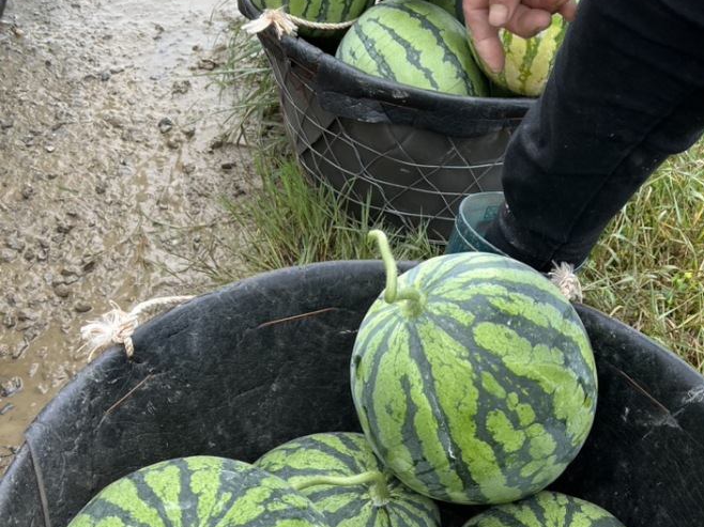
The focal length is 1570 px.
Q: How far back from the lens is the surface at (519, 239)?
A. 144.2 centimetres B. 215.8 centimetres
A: A
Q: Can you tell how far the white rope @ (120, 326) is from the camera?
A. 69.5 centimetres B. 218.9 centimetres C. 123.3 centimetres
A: C
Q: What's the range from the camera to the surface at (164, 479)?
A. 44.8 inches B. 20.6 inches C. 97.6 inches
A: A
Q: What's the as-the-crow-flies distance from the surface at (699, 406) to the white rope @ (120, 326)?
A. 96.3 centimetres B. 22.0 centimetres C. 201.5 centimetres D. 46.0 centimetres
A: D
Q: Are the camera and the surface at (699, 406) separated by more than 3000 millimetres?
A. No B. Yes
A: A
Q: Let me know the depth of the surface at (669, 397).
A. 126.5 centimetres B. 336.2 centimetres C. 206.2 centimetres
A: A
